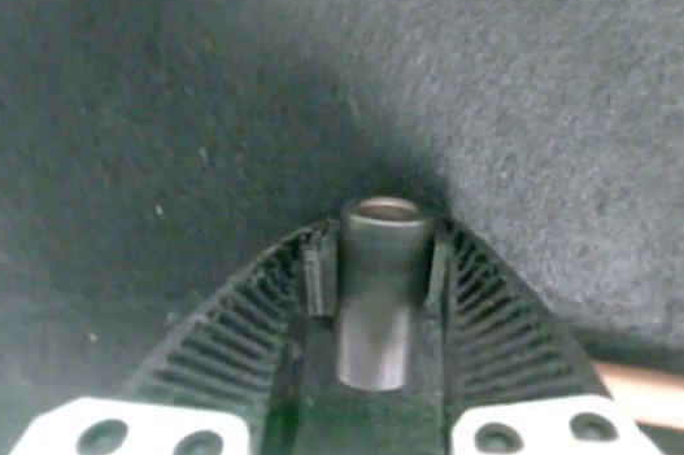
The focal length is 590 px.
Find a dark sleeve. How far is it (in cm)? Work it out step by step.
Position in the image: (379, 329)
Edges: (378, 390), (389, 197)
Size in pixels = sqrt((389 - 378)**2 + (390 - 197)**2) = 193 px
True size ~ 4.2 cm
Depth = focal length * true size / size in pixels = 590 * 4.2 / 193 = 12.8 cm
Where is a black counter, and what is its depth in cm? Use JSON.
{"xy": [227, 1], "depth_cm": 13.8}
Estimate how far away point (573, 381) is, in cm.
8.5
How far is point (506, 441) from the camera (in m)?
0.08
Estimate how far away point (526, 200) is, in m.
0.14
